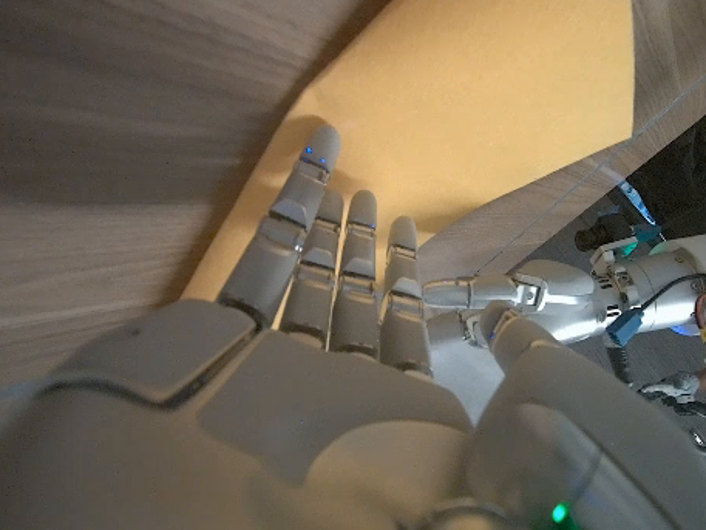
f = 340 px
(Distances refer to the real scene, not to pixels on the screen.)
point-to-point distance the spot at (644,113)–the spot at (654,96): 34mm
the spot at (644,113) observed depth: 382mm
camera range to the spot at (261,249): 107mm
